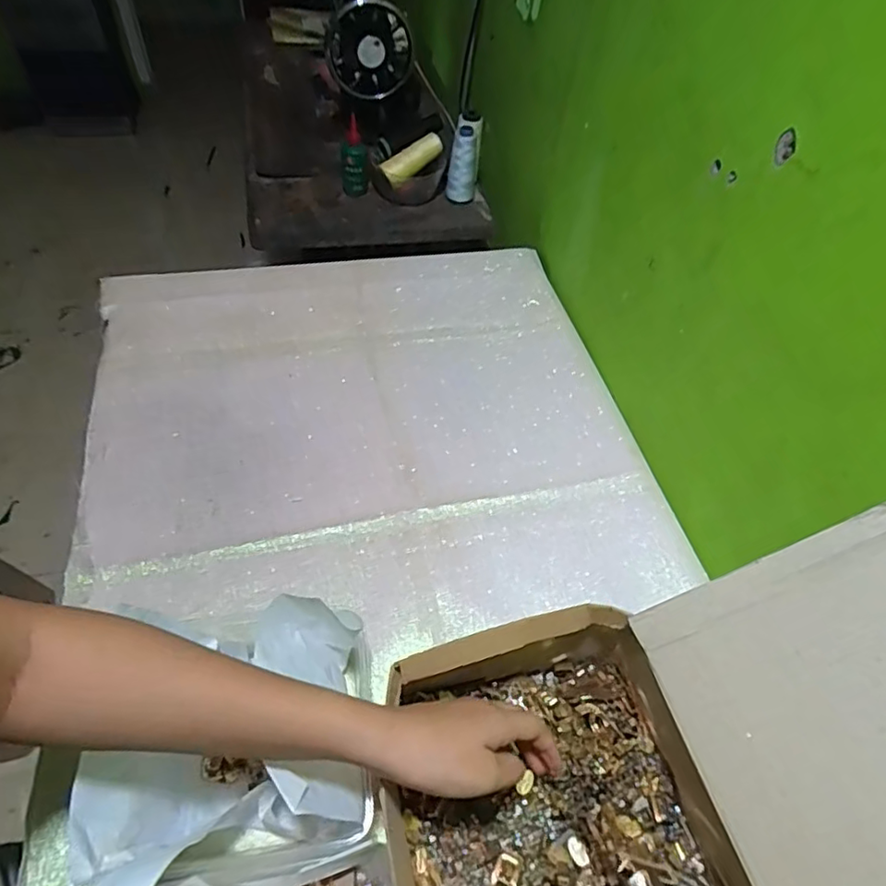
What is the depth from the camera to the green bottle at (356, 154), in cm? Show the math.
Opposite edges: (352, 113), (355, 197)
True size parallel to the image plane: about 13.7 cm
Size in pixels = sqrt((355 - 352)^2 + (197 - 113)^2) = 84 px
Focal length: about 580 px
Distance = focal length * true size / size in pixels = 580 * 13.7 / 84 = 94.6 cm
